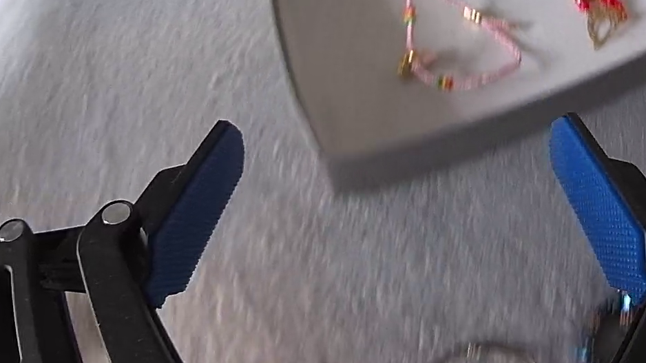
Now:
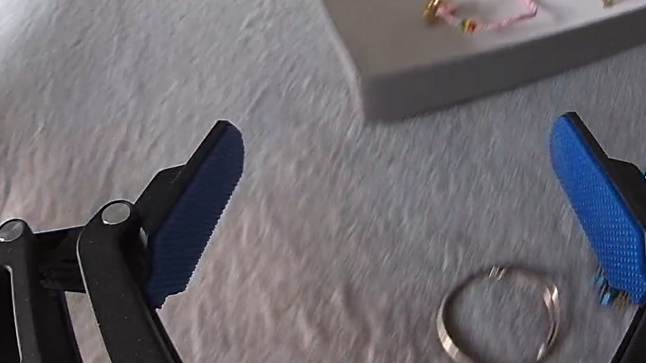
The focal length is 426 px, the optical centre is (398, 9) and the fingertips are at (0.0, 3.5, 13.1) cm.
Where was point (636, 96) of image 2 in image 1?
[627, 146]
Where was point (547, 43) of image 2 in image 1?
[531, 98]
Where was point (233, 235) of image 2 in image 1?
[208, 311]
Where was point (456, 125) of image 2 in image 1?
[432, 194]
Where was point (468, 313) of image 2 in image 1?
out of view
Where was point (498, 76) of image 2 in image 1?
[477, 137]
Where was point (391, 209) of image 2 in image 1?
[365, 286]
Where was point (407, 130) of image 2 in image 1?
[380, 201]
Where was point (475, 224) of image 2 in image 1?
[452, 301]
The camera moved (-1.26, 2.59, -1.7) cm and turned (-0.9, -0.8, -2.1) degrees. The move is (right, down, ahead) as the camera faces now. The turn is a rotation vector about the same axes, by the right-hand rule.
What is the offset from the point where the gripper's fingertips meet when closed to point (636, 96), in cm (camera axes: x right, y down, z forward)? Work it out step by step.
Match in image 1: (627, 146)
Lens distortion: too large to triangulate
Depth by eye ≈ 20.6 cm
Right of the camera ≈ 13.2 cm
Down from the camera ≈ 4.8 cm
From the fingertips = (right, down, depth) - fingertips = (13.2, 4.8, 20.6) - (0.0, 3.5, 13.1) = (13.2, 1.3, 7.5) cm
Is that point where the fingertips would close? no
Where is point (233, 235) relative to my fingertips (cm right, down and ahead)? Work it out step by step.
Match in image 1: (208, 311)
Lens distortion: too large to triangulate
Depth by eye ≈ 15.0 cm
Right of the camera ≈ -6.9 cm
Down from the camera ≈ 9.4 cm
From the fingertips = (right, down, depth) - fingertips = (-6.9, 9.4, 15.0) - (0.0, 3.5, 13.1) = (-6.9, 5.9, 1.9) cm
Is that point where the fingertips would close? no
